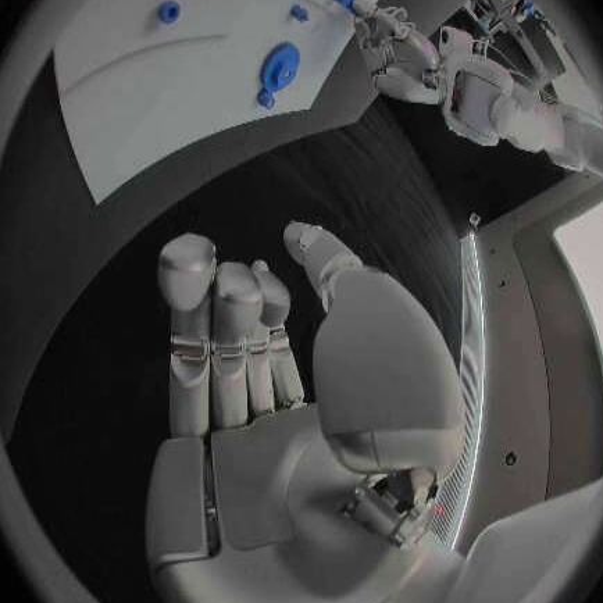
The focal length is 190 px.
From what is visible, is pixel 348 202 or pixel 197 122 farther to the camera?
pixel 348 202

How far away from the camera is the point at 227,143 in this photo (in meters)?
0.236

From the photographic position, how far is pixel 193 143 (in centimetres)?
18.3

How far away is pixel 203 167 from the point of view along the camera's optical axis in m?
0.235

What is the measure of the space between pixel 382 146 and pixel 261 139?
1594mm

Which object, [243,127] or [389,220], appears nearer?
[243,127]

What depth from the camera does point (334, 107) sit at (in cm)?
39.0

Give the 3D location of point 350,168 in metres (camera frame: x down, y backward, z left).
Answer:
(-0.666, -1.033, -0.307)

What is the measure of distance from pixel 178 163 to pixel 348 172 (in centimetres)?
105.1

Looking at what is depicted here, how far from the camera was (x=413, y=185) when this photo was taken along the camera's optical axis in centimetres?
151.3

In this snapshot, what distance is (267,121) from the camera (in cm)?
26.4

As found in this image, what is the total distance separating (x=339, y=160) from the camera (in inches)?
39.28

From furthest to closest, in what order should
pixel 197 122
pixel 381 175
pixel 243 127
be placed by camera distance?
1. pixel 381 175
2. pixel 243 127
3. pixel 197 122

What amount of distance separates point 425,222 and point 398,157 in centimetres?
59.0

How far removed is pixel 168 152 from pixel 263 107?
5.92 inches

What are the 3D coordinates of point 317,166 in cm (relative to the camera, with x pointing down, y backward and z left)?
(-57.8, -89.2, -8.3)

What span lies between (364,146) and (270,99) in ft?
4.403

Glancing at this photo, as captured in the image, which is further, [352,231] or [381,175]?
[381,175]

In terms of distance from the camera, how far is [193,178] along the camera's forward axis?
23.5cm

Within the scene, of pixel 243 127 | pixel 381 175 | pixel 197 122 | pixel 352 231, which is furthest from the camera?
pixel 381 175

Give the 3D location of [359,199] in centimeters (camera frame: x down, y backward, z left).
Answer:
(-48.2, -100.4, -33.8)

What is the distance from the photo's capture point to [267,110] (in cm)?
23.3

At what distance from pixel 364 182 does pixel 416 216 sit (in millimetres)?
657
